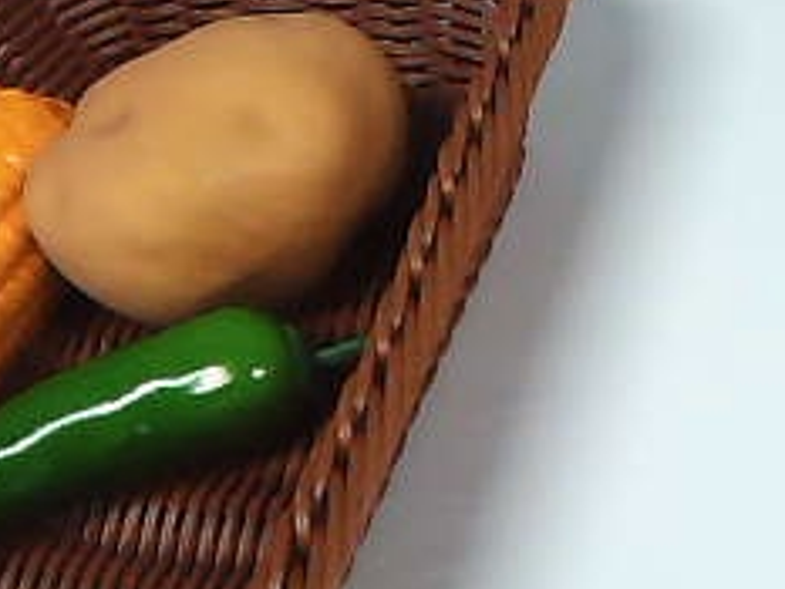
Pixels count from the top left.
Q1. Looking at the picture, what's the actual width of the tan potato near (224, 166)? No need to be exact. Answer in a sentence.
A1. The breadth of the tan potato near (224, 166) is about 0.09 m.

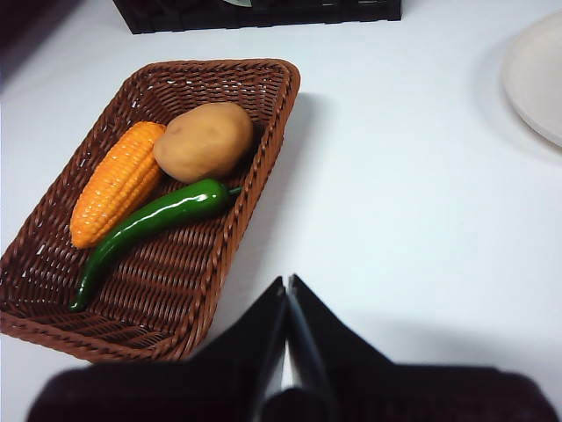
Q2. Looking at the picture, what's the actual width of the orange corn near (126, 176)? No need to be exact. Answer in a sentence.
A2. The breadth of the orange corn near (126, 176) is about 0.05 m.

